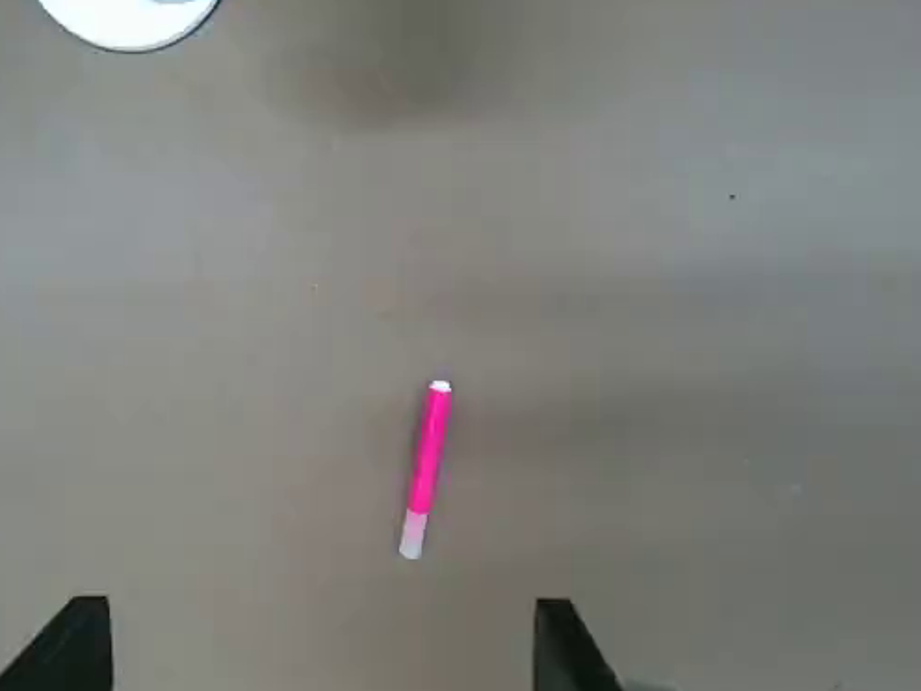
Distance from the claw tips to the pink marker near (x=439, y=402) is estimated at 36.0cm.
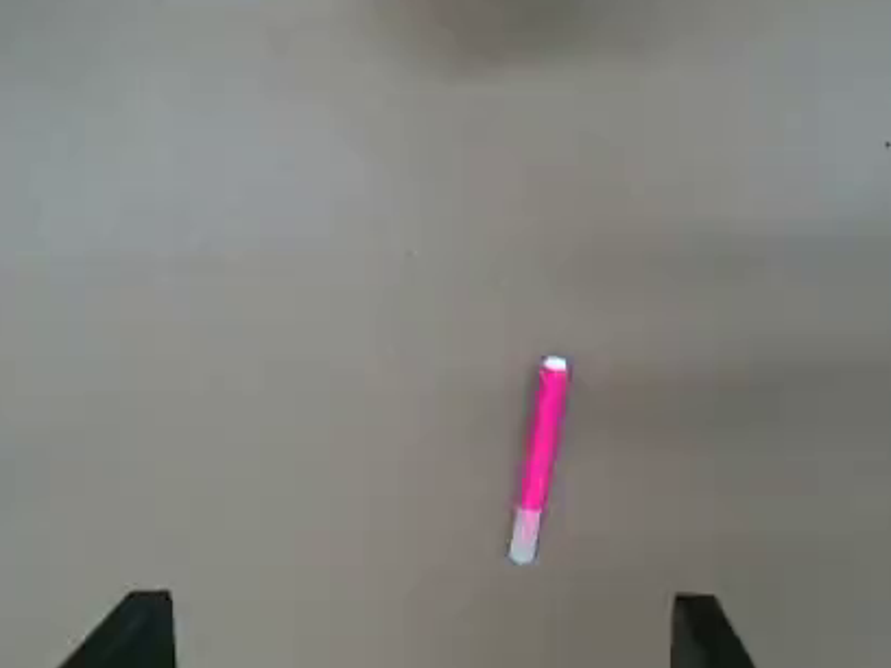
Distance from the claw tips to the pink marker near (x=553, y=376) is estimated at 37.0cm.
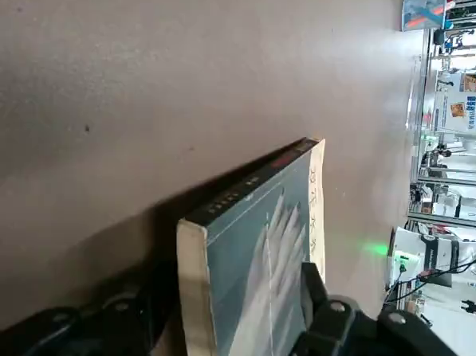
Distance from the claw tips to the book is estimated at 1.7cm.
